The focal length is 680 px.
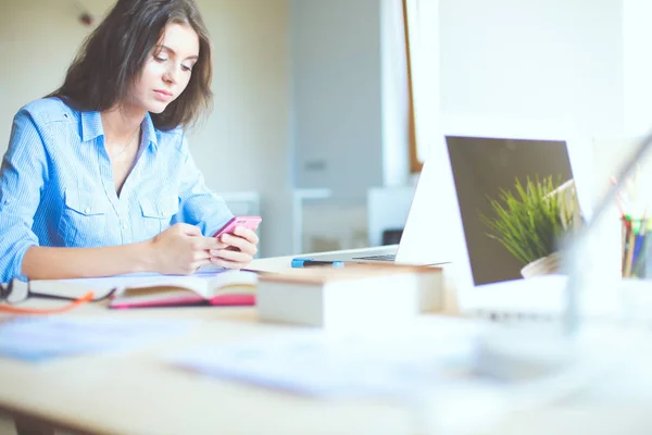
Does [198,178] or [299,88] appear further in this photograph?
[299,88]

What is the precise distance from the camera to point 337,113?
3.93 meters

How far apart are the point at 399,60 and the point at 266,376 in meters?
3.38

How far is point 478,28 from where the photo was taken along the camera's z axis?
276 cm

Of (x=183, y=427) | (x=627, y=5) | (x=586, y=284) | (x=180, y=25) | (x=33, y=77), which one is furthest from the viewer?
(x=33, y=77)

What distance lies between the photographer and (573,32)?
7.78 ft

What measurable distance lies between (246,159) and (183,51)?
8.45 ft

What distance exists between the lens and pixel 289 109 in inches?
167

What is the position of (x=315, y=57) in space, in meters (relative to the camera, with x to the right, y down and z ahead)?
(-0.06, -0.96, 4.07)

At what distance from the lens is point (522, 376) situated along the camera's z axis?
47 cm

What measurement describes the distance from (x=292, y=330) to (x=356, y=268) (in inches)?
7.7

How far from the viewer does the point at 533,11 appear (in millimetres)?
2506

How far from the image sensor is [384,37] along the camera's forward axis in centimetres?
366

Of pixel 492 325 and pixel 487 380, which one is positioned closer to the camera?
pixel 487 380

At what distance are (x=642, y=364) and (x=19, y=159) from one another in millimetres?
1235

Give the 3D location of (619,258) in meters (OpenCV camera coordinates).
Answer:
(0.43, 0.06, 1.00)

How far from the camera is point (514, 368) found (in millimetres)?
479

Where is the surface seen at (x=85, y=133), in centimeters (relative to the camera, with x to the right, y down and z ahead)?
(-54, -19, 151)

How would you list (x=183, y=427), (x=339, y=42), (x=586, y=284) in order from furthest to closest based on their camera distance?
(x=339, y=42), (x=586, y=284), (x=183, y=427)

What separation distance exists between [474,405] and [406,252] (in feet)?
2.00

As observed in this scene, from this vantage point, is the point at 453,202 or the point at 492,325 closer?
the point at 492,325

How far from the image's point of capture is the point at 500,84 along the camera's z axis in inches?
105

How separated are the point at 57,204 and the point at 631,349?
1264 mm
